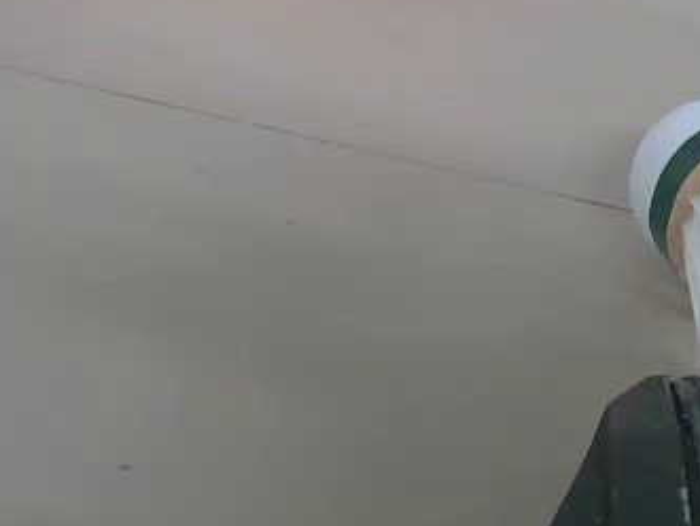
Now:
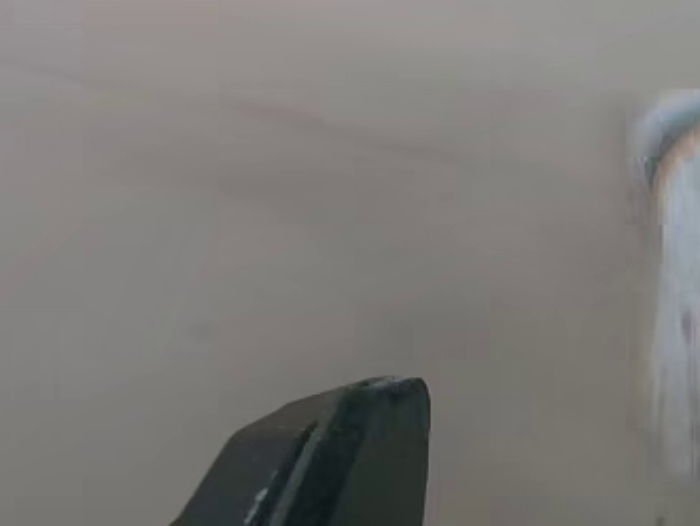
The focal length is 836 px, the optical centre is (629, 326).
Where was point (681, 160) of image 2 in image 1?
moved
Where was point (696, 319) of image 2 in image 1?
moved
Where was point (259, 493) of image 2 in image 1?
on the gripper
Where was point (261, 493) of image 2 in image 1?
on the gripper
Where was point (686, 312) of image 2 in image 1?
moved
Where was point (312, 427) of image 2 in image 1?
on the gripper
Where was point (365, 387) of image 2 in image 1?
on the gripper
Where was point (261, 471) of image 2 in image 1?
on the gripper
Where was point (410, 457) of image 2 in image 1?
on the gripper
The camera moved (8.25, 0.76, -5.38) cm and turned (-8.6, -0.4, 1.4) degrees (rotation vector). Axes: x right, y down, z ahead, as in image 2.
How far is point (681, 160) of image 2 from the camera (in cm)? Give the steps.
Match in image 1: it moved, so can't triangulate
Depth ~ 14.6 cm
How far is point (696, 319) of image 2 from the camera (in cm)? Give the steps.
Match in image 1: it moved, so can't triangulate
Depth ~ 13.8 cm
